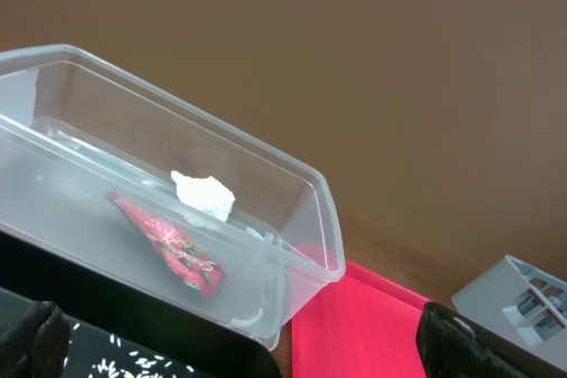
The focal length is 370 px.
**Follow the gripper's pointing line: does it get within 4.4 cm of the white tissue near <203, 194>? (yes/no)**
no

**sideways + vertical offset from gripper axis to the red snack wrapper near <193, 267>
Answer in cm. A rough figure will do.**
4 cm to the left and 10 cm down

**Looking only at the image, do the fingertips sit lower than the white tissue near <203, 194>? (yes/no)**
yes

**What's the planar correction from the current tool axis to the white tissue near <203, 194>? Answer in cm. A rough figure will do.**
4 cm to the left and 10 cm down

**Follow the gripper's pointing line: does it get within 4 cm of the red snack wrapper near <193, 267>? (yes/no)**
no

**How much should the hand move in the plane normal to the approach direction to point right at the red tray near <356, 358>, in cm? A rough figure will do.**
11 cm to the right and 23 cm down

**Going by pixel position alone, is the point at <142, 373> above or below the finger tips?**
below

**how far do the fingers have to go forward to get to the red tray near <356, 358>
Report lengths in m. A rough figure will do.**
0.17 m

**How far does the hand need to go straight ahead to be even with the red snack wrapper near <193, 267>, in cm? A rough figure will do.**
16 cm

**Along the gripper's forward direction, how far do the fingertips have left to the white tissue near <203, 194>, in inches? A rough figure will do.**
10 in

